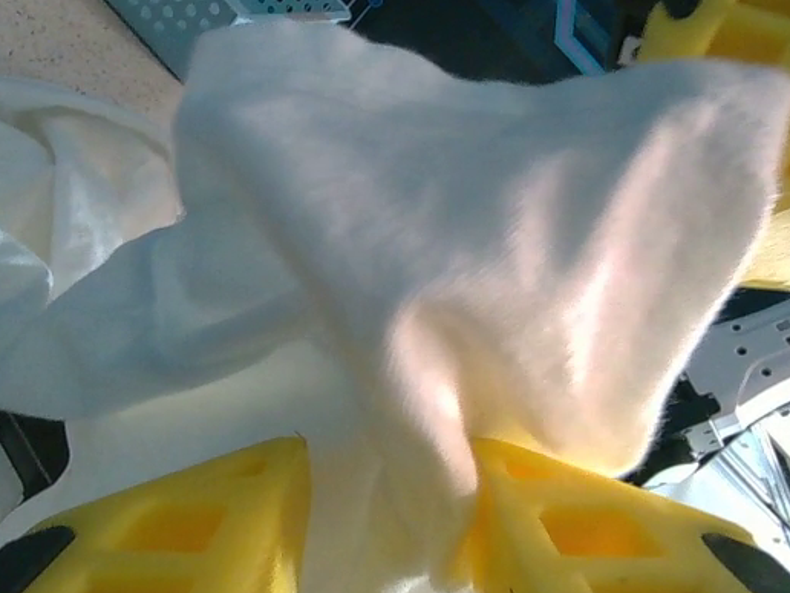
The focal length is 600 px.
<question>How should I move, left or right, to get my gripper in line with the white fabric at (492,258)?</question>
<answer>right</answer>
